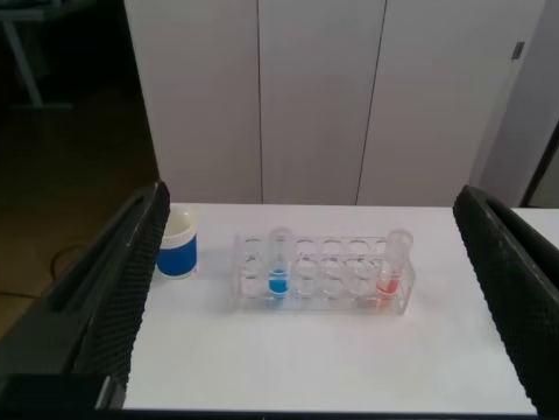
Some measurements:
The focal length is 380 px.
**Camera-to-red tube at (388, 280) range? (in millimeters) A rough figure will do.**
about 492 mm

**Distance of the blue tube at (277, 280) from the lens? (in millimeters) A rough figure will do.**
about 495 mm

**How far apart, point to point, are the point at (90, 383) and the blue tube at (277, 280)? (in millimeters) A rough figure will do.**
about 440 mm

**Can you estimate how far the red tube at (388, 280) is from the point at (309, 172)? (in millimeters) A rough figure will do.**
about 1044 mm

**Estimate depth: the point at (480, 23). (in millimeters) A rough figure will do.**
about 997 mm

**What is the Euclidean distance between the point at (361, 333) and the point at (432, 308)? (in millimeters) A rough figure will do.**
about 112 mm

**What's the camera's distance to the point at (432, 308)? (in millimeters) A rough figure will do.**
about 521 mm

**how far away is the point at (523, 155) from the point at (486, 99)
(in millimeters) A rough figure will do.**
about 359 mm

